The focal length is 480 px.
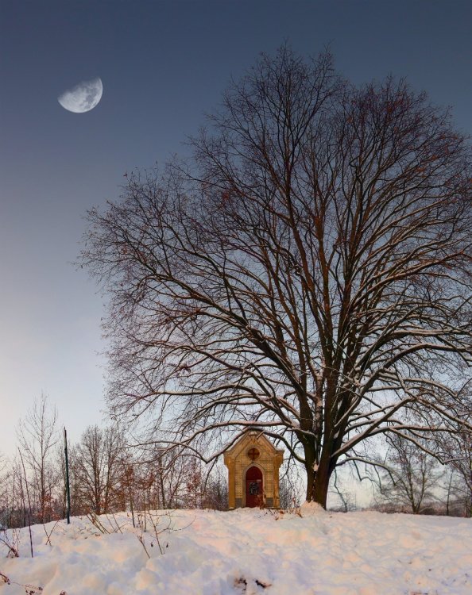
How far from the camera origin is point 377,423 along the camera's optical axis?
30.4 ft

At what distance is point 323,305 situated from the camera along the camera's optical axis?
10.8m

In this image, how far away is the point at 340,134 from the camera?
1134 centimetres

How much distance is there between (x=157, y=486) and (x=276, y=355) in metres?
3.38

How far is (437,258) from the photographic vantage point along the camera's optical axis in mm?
10086

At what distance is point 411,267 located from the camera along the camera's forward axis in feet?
32.8

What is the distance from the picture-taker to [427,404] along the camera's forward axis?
870cm

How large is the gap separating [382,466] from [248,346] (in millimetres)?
3721

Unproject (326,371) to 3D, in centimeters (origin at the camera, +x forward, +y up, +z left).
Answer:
(972, -150, -182)

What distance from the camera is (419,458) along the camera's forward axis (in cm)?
960

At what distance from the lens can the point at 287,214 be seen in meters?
11.4

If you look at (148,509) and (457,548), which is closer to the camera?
(457,548)

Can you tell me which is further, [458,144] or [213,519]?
[458,144]

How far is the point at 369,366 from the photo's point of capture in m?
11.3

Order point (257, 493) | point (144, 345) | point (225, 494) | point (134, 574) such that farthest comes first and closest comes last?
point (225, 494) → point (257, 493) → point (144, 345) → point (134, 574)

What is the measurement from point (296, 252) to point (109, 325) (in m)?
4.64

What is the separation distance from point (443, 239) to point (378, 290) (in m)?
1.75

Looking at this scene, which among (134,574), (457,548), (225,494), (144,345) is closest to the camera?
(134,574)

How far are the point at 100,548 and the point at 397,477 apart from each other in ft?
20.4

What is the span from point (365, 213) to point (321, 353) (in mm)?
3398

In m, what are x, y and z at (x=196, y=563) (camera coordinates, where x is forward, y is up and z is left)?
(5.58, -3.09, 0.46)

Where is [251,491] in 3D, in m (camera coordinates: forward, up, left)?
(18.73, -7.55, -0.60)

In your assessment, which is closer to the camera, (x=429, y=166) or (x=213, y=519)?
(x=213, y=519)
